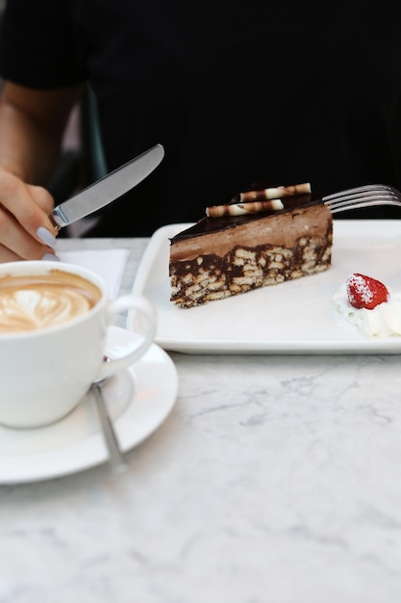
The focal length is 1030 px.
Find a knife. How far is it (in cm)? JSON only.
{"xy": [107, 188], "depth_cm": 66.8}
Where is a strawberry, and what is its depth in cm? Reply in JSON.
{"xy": [365, 291], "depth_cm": 62.8}
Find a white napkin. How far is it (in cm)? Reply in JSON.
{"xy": [101, 265], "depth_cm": 72.8}
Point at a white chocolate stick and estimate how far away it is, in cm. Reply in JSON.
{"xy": [243, 208], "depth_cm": 70.1}
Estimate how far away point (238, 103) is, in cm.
80.1
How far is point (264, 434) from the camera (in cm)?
53.4
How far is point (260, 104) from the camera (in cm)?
79.9
